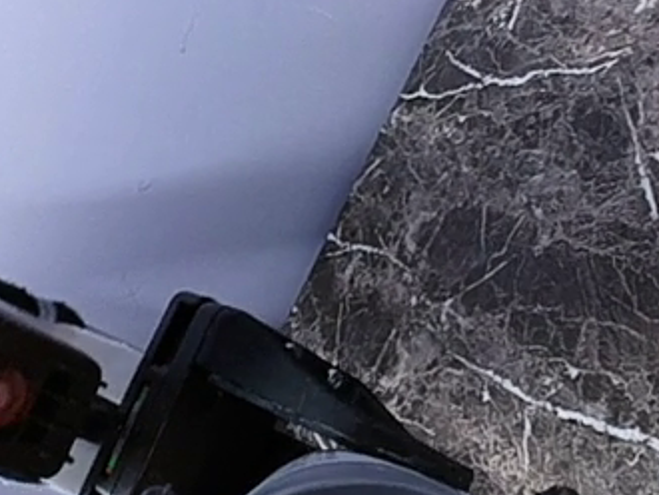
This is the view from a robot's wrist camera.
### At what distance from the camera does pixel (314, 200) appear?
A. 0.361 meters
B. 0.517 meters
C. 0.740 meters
C. 0.740 meters

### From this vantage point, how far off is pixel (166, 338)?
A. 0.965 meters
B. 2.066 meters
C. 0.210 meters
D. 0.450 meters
C. 0.210 meters

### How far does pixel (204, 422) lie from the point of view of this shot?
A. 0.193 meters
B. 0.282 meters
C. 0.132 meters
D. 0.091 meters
A. 0.193 meters

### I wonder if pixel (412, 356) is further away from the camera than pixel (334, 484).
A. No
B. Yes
B. Yes

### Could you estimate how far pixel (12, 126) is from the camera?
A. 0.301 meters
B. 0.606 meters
B. 0.606 meters

